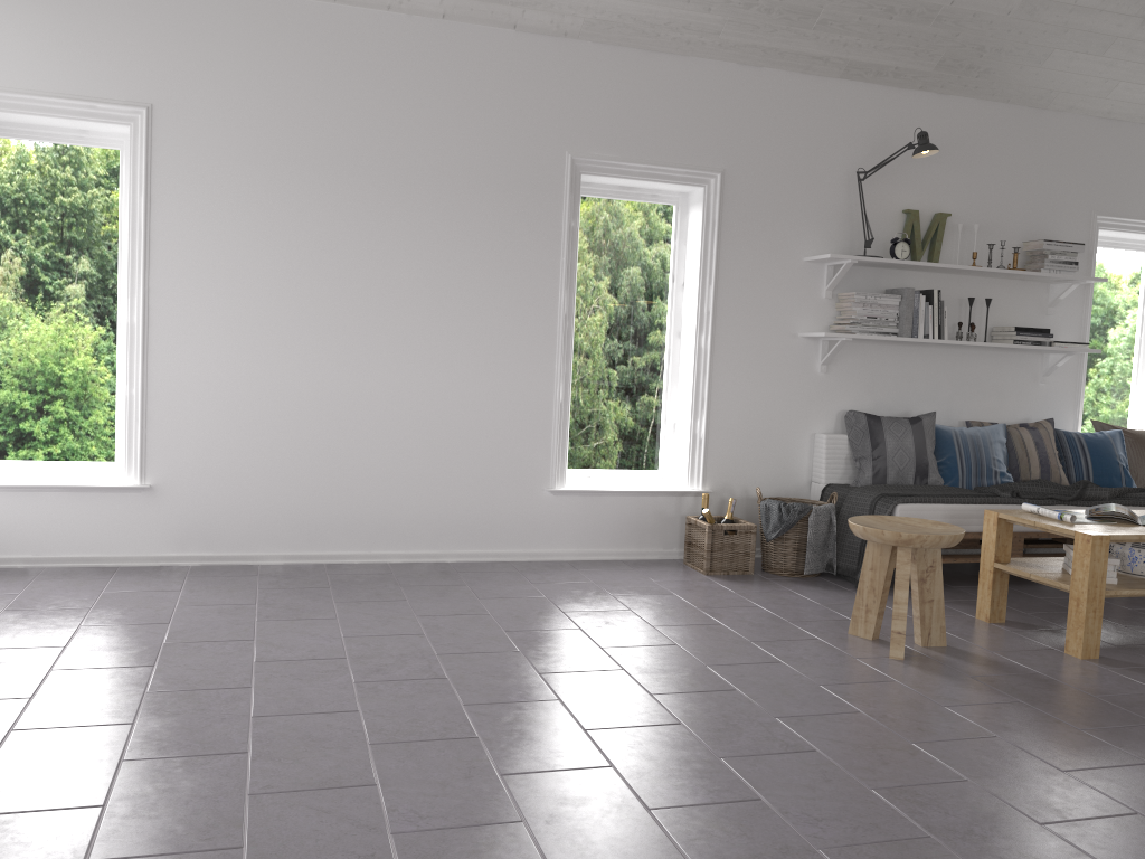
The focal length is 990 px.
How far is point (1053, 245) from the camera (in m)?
5.729
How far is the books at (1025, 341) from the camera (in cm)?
574.5
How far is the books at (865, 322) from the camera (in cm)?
548.2
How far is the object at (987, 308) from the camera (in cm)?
567.6
